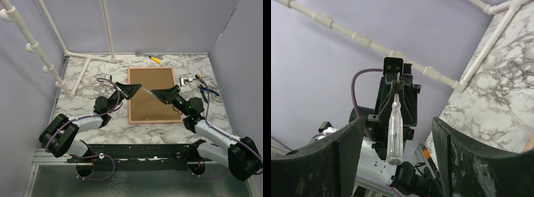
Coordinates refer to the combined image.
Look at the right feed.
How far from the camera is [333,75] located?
0.741 meters

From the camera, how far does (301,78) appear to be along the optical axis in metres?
0.732

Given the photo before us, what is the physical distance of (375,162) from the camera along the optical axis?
1.661 feet

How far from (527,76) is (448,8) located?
1.708 feet

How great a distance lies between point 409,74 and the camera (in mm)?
338

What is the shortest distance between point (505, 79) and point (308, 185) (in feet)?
1.744

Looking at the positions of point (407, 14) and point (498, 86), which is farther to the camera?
point (407, 14)

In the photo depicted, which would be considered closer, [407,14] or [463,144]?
[463,144]

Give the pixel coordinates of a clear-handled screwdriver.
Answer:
(394, 129)

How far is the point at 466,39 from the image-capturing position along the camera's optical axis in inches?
30.52

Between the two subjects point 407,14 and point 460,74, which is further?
point 460,74

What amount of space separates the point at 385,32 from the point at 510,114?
0.598 meters

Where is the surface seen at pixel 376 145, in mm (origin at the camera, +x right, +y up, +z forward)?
(-66, -108, 380)

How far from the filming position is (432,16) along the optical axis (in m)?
0.746

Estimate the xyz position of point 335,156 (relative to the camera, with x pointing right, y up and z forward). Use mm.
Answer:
(-36, -30, 84)

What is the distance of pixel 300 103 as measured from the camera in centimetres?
74.8

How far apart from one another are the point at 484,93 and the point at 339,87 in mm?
611

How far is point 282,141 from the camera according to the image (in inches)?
29.78
